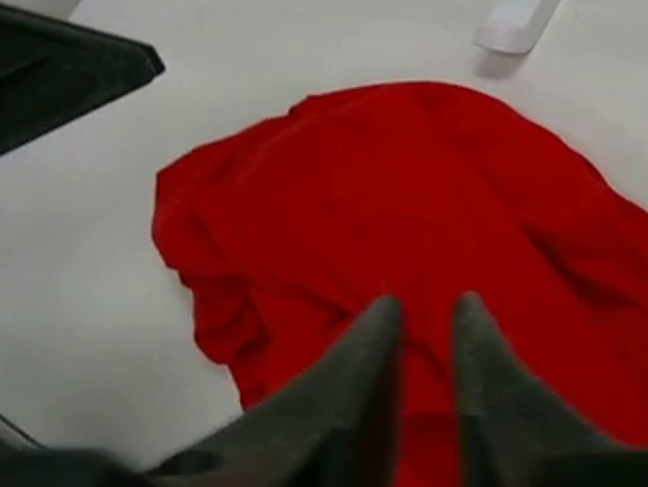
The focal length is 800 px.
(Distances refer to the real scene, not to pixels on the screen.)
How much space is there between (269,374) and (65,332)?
0.741 ft

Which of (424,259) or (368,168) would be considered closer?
(424,259)

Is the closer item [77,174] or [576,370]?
[576,370]

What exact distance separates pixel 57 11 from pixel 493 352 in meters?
0.856

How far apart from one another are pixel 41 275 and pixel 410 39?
34.0 centimetres

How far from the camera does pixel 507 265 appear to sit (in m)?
0.378

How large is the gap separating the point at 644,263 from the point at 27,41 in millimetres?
270

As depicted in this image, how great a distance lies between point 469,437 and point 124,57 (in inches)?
9.67

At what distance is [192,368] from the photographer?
0.524 metres

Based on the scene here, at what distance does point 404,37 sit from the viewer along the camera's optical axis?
0.556 m

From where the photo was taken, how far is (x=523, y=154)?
1.344 ft

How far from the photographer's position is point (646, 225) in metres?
0.368

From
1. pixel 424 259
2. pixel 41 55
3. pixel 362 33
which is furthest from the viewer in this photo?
pixel 362 33

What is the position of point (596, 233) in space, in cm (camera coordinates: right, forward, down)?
(13.0, 36.8, -0.5)

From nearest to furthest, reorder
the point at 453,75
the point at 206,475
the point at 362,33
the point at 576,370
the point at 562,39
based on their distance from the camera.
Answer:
the point at 206,475 → the point at 576,370 → the point at 562,39 → the point at 453,75 → the point at 362,33

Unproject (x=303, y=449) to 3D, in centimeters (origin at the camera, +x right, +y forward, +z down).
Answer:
(-0.2, 8.2, 2.1)

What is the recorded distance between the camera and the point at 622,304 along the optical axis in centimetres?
35.9

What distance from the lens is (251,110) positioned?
61.1cm

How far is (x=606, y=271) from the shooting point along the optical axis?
36.5cm

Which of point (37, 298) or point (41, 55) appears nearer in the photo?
point (41, 55)

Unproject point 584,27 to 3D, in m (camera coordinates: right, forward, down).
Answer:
(0.161, 0.473, -0.135)

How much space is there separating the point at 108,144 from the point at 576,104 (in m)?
0.405

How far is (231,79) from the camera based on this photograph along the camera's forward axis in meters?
0.643
